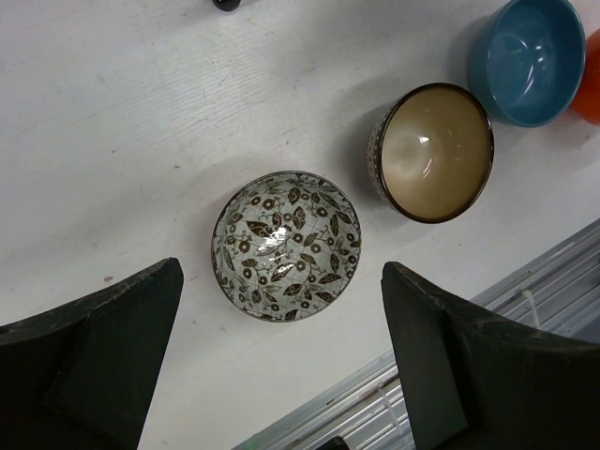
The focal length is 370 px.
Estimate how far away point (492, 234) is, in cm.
40.6
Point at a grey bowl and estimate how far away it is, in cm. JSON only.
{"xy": [286, 246], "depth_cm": 32.5}
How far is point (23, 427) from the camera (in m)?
0.07
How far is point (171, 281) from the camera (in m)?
0.14
